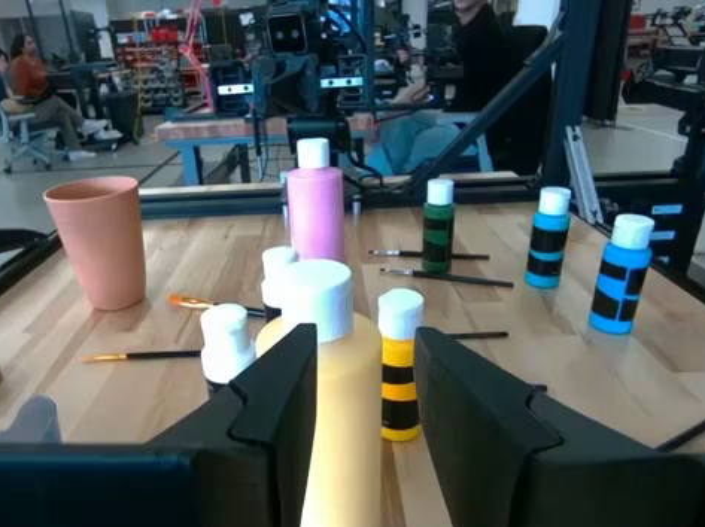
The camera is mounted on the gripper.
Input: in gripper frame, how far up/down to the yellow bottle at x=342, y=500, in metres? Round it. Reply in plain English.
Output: For the arm to point straight at the yellow bottle at x=342, y=500, its up/down shift in the gripper's frame is 0.09 metres down.
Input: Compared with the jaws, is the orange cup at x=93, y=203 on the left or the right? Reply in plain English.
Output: Measured against the claw, the orange cup at x=93, y=203 lies left.
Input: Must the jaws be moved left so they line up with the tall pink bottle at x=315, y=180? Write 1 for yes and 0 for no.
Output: 1
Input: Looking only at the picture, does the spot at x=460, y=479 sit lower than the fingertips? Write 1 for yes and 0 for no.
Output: 1.
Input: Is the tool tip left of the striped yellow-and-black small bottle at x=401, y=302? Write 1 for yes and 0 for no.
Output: 1
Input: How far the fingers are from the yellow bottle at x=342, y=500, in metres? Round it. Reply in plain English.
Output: The yellow bottle at x=342, y=500 lies roughly 0.11 metres from the fingertips.
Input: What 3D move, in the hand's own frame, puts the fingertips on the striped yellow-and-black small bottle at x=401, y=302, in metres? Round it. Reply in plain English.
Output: Measured from the fingertips in the end effector's frame, the striped yellow-and-black small bottle at x=401, y=302 lies 0.04 metres right, 0.06 metres down and 0.16 metres forward.
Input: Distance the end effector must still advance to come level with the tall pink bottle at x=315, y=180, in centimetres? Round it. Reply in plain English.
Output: The approach-axis offset between the TCP and the tall pink bottle at x=315, y=180 is 31 centimetres.
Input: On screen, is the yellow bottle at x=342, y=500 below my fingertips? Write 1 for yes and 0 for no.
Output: 1.
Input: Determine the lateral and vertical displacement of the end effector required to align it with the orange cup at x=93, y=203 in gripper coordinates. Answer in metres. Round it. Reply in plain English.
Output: The alignment correction needed for the orange cup at x=93, y=203 in the gripper's frame is 0.22 metres left and 0.03 metres down.
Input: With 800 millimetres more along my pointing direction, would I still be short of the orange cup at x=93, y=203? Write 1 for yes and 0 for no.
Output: 0
